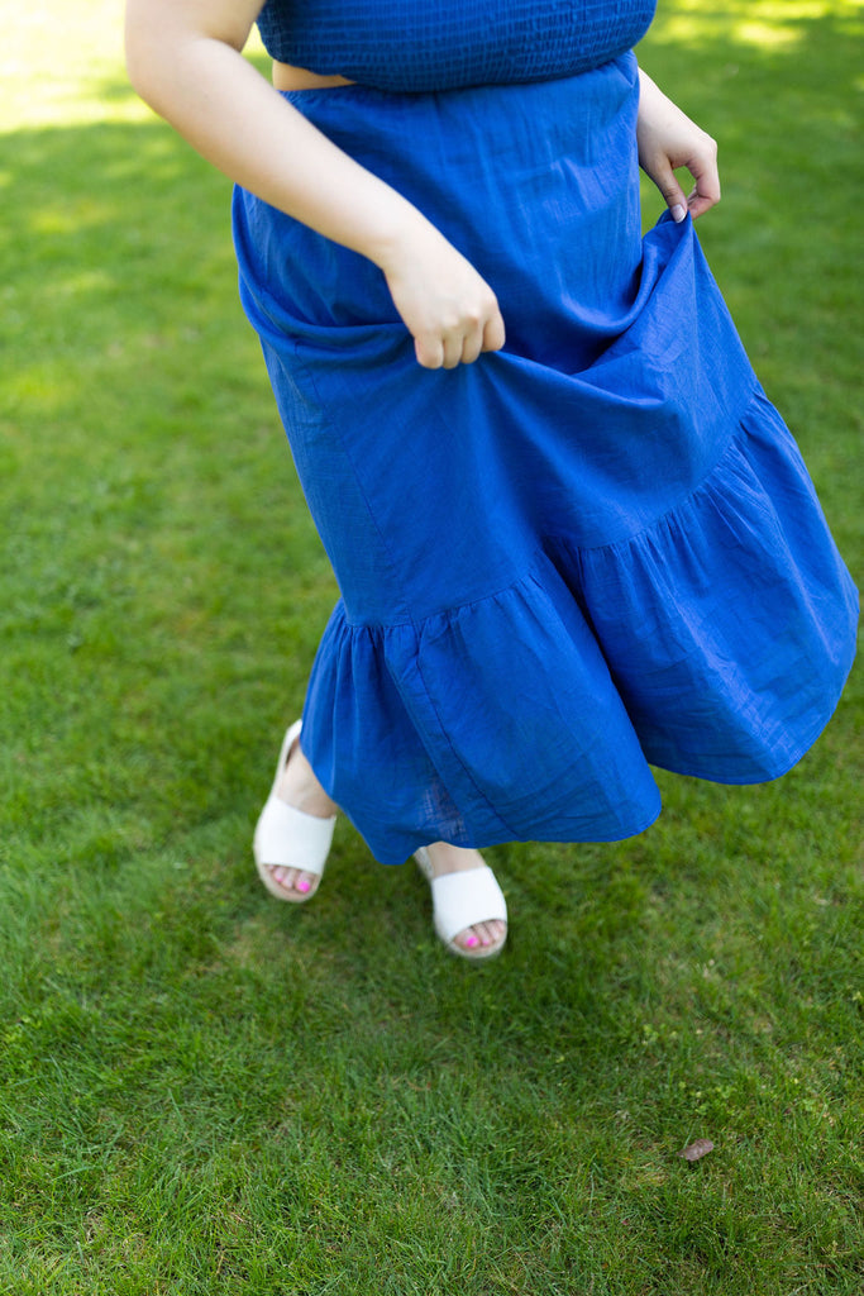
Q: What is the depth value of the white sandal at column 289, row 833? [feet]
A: Roughly 5.9 feet.
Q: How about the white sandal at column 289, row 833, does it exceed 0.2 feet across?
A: Yes.
